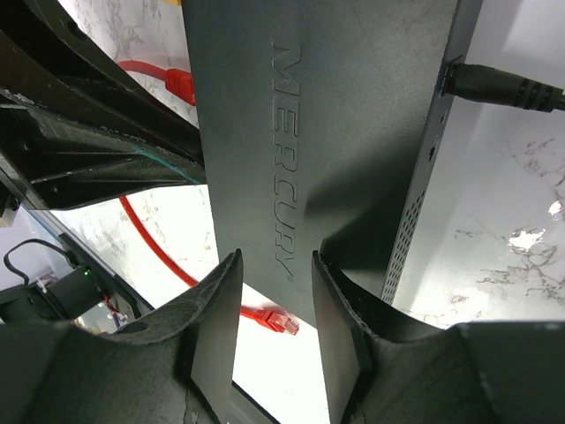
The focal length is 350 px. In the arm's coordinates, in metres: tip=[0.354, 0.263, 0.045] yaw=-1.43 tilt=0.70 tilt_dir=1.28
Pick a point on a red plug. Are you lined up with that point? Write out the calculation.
Red plug: at (179, 83)
Spot straight below the gripper: (294, 245)
Error right in the picture: about -0.073 m
Error up in the picture: about 0.060 m
Picture right, in the arm's axes = (cos(yaw), sin(yaw)) = (cos(-1.43), sin(-1.43)) = (0.140, -0.990)
Picture up, in the arm's axes = (-sin(yaw), cos(yaw)) = (0.990, 0.140)
Move = error right * picture right + error up * picture up = -0.073 * (0.140, -0.990) + 0.060 * (0.990, 0.140) = (0.049, 0.081) m
Target = tip + move = (0.354, 0.263) + (0.049, 0.081) = (0.403, 0.344) m
Length of the move = sqrt(0.049^2 + 0.081^2) = 0.095 m
Lined up (within 0.02 m)? 0.095 >= 0.02, so no
